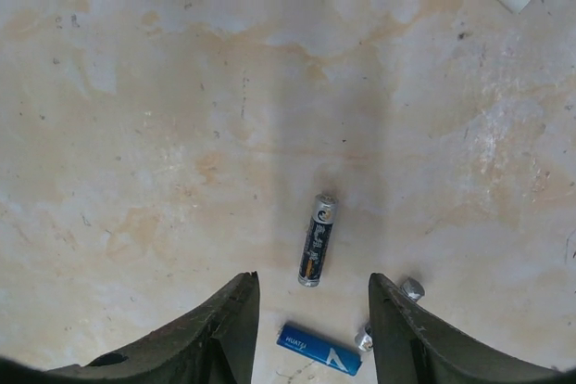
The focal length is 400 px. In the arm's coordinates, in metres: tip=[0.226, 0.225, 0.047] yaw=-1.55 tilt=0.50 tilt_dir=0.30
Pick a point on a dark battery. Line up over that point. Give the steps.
Dark battery: pixel (322, 218)
Going straight down, the gripper lands at: (320, 251)
Gap right in the image ~ 0.001 m
Gap up in the image ~ 0.016 m
Image right, in the arm's axes = (cos(yaw), sin(yaw)) = (cos(-1.55), sin(-1.55)) = (0.021, -1.000)
Image up, in the arm's axes = (-sin(yaw), cos(yaw)) = (1.000, 0.021)
Move = gap right * image right + gap up * image up = 0.001 * (0.021, -1.000) + 0.016 * (1.000, 0.021) = (0.016, -0.001) m
Target = tip + move = (0.226, 0.225) + (0.016, -0.001) = (0.242, 0.224) m
Distance to move = sqrt(0.016**2 + (-0.001)**2) = 0.016 m
Lined up to begin with (within 0.02 m)? 0.016 < 0.02, so yes
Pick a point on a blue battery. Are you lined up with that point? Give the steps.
Blue battery: pixel (342, 359)
Going straight down, the gripper lands at: (320, 251)
Gap right in the image ~ 0.011 m
Gap up in the image ~ -0.060 m
Image right, in the arm's axes = (cos(yaw), sin(yaw)) = (cos(-1.55), sin(-1.55)) = (0.021, -1.000)
Image up, in the arm's axes = (-sin(yaw), cos(yaw)) = (1.000, 0.021)
Move = gap right * image right + gap up * image up = 0.011 * (0.021, -1.000) + (-0.060) * (1.000, 0.021) = (-0.060, -0.012) m
Target = tip + move = (0.226, 0.225) + (-0.060, -0.012) = (0.166, 0.213) m
Distance to move = sqrt((-0.060)**2 + (-0.012)**2) = 0.061 m
Lined up (within 0.02 m)? 0.061 >= 0.02, so no
